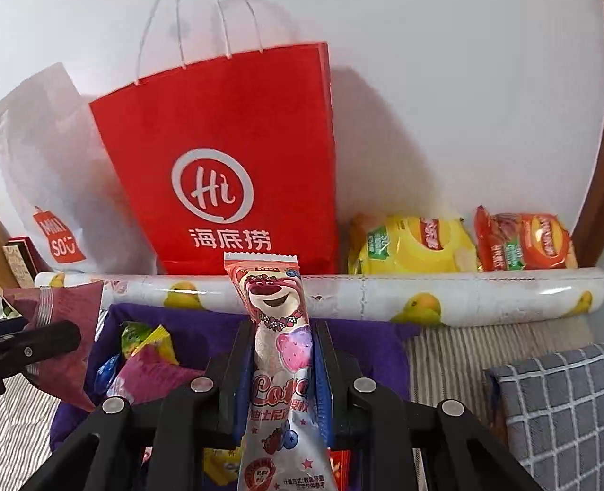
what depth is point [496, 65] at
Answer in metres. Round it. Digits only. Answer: 0.25
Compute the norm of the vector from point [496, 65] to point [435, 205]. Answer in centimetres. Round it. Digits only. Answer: 22
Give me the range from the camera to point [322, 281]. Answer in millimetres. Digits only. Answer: 281
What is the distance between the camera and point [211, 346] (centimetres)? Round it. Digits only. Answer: 30
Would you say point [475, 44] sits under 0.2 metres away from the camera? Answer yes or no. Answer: no
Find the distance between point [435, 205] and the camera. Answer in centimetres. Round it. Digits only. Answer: 38
